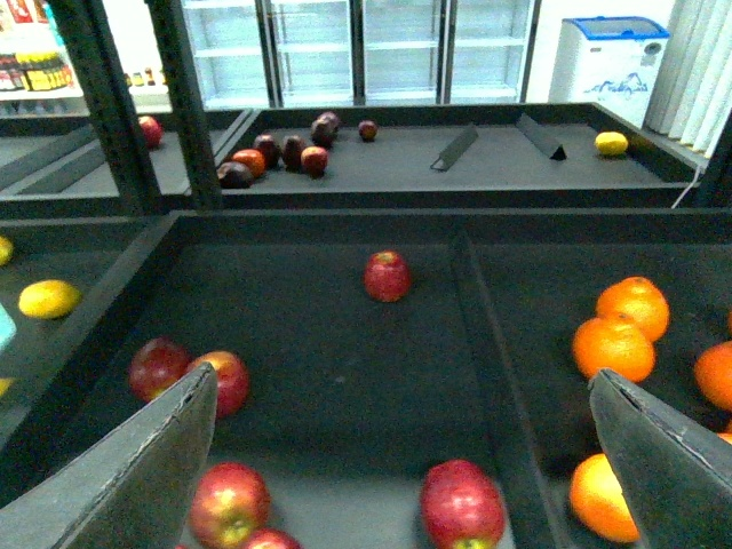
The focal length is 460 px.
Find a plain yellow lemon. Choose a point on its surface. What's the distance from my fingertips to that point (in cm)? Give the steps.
Where the fingertips would meet: pixel (402, 382), depth ≈ 10.0 cm
Plain yellow lemon: pixel (48, 299), depth ≈ 76.1 cm
Ahead = object depth - fingertip depth = 76.1 - 10.0 = 66.1 cm
Right of the fingertips ≈ -54.4 cm
Down from the fingertips ≈ 1.0 cm
Total distance = sqrt(ahead^2 + right^2 + down^2) = sqrt(66.1^2 + (-54.4)^2 + 1.0^2) = 85.6 cm
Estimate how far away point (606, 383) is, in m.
0.094
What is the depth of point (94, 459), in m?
0.069
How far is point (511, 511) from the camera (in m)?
0.458
